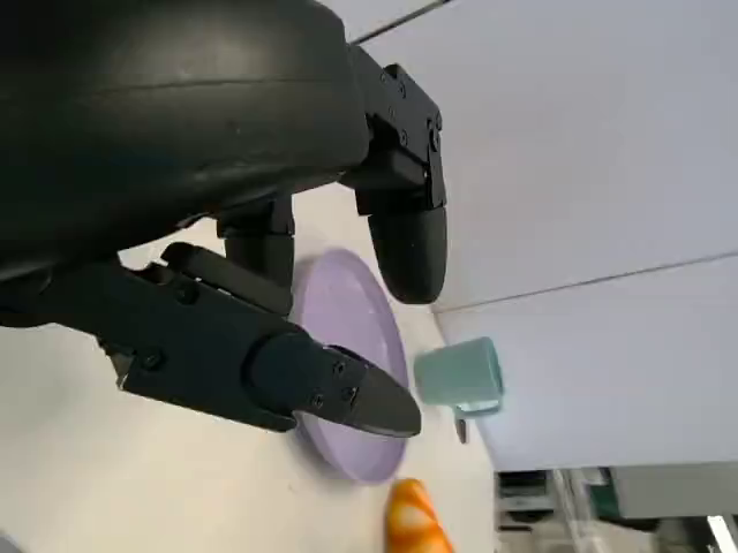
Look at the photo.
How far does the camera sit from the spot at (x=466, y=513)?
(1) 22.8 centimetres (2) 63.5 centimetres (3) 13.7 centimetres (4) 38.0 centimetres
(2)
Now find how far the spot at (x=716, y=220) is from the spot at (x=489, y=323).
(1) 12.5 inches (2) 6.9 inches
(1)
